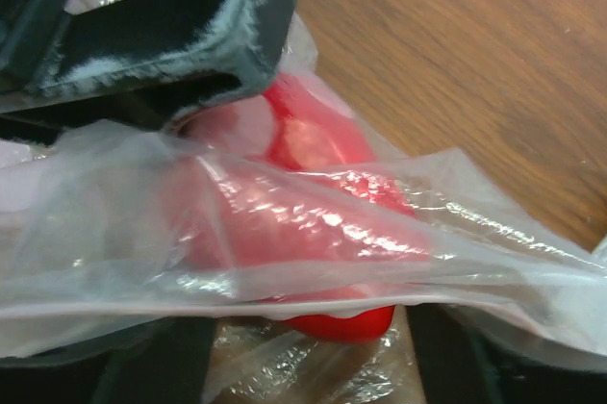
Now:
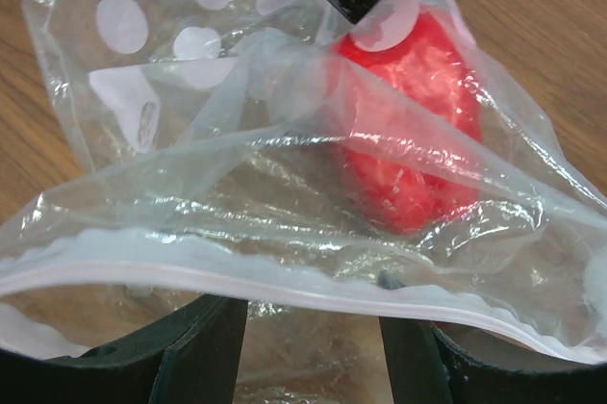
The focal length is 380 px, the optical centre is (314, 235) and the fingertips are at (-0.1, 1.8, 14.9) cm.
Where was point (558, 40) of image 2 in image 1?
[497, 66]
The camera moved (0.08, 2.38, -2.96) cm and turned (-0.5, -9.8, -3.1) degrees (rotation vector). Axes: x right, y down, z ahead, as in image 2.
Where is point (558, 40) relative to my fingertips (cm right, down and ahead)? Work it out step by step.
Match in image 1: (497, 66)
Lens distortion: small
With the camera's turn undone = (497, 66) rotated by (0.5, 9.8, 3.1) degrees = (597, 56)
Parallax in x = 597 - 558 = 39 px
Pixels from centre = 597 - 314 = 283 px
Depth = (focal length * move right - pixels from centre * move ahead) / parallax = (380 * 0.08 - 283 * (-2.96)) / 39 = (30.4 - (-837.68)) / 39 = 868.08 / 39 = 22.3 cm
Right of the camera ~ 14.5 cm
Down from the camera ~ -11.6 cm
From the fingertips = (right, down, depth) - fingertips = (14.5, -11.6, 22.3) - (-0.1, 1.8, 14.9) = (14.6, -13.4, 7.4) cm
Between the fingers? no
